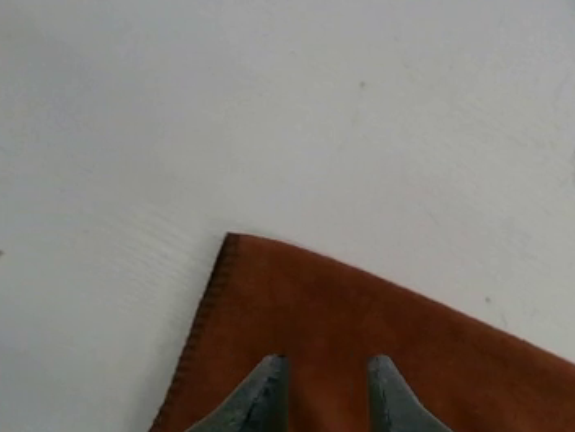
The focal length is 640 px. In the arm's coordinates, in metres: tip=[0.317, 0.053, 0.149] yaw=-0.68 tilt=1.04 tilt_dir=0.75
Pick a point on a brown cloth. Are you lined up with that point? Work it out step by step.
Brown cloth: pixel (569, 431)
Going straight down, the gripper lands at: (267, 368)
Error right in the picture: about 0.147 m
Error up in the picture: about -0.029 m
Picture right, in the arm's axes = (cos(yaw), sin(yaw)) = (cos(-0.68), sin(-0.68)) = (0.778, -0.629)
Picture up, in the arm's axes = (-sin(yaw), cos(yaw)) = (0.629, 0.778)
Move = error right * picture right + error up * picture up = 0.147 * (0.778, -0.629) + (-0.029) * (0.629, 0.778) = (0.096, -0.115) m
Target = tip + move = (0.317, 0.053) + (0.096, -0.115) = (0.413, -0.062) m
Distance to move = sqrt(0.096^2 + (-0.115)^2) = 0.150 m
Lined up (within 0.02 m)? 0.150 >= 0.02, so no
